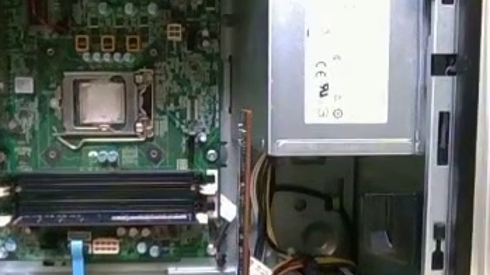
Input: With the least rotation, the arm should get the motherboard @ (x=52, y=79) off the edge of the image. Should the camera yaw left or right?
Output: Right
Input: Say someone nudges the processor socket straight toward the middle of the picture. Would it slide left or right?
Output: Right
